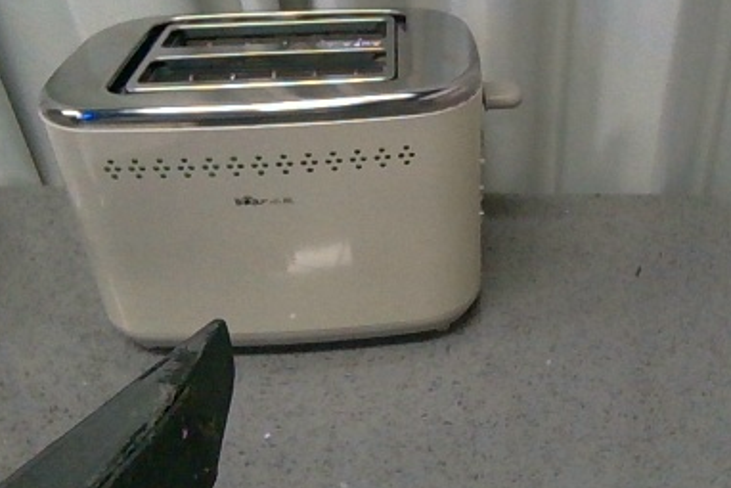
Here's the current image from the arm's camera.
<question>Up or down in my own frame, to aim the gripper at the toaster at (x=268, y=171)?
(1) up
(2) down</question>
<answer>(2)</answer>
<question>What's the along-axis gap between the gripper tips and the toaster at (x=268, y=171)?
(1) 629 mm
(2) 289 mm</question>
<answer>(2)</answer>
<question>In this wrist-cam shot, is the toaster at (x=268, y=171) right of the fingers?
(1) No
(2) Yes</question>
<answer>(1)</answer>
